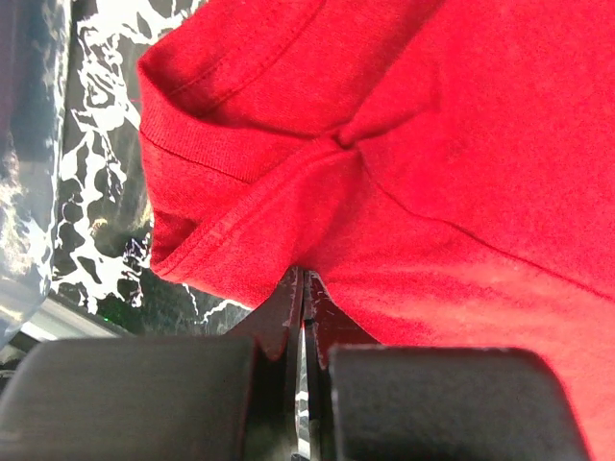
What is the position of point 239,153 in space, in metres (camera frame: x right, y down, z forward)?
(-0.023, -0.027, 0.124)

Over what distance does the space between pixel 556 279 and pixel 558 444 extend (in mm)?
115

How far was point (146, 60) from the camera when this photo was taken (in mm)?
117

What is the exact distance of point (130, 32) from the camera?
11.9 centimetres

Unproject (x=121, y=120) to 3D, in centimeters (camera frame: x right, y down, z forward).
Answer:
(-6.9, -4.2, 13.6)

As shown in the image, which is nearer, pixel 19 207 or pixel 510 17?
pixel 510 17

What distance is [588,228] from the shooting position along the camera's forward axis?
0.115 m

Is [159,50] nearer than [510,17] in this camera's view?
No

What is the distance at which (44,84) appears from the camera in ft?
0.415

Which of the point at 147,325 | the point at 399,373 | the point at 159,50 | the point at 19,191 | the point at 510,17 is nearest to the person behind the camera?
the point at 399,373

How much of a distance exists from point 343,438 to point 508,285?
0.118 m

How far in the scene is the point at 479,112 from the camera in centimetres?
10.6

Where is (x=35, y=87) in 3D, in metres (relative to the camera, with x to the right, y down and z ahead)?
(-0.093, -0.050, 0.126)

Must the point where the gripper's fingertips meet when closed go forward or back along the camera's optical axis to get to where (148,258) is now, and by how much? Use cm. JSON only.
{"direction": "forward", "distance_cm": 2.0}

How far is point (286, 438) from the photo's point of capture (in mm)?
69

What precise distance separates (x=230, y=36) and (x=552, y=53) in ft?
0.288

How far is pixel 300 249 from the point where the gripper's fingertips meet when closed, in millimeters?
17

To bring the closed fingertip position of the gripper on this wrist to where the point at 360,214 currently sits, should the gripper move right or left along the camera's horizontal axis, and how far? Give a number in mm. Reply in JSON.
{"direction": "right", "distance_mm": 20}

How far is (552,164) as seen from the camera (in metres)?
0.108

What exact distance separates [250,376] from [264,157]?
96mm

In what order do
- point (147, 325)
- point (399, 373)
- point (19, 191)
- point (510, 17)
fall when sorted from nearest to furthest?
1. point (399, 373)
2. point (510, 17)
3. point (19, 191)
4. point (147, 325)

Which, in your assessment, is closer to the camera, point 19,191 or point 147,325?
point 19,191

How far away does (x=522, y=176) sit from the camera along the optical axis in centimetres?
11.1

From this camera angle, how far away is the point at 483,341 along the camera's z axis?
0.478ft

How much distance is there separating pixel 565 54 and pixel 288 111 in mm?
76

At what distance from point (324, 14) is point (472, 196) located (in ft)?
0.227

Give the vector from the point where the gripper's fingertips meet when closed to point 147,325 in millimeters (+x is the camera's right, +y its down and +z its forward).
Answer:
(-82, 28, 45)
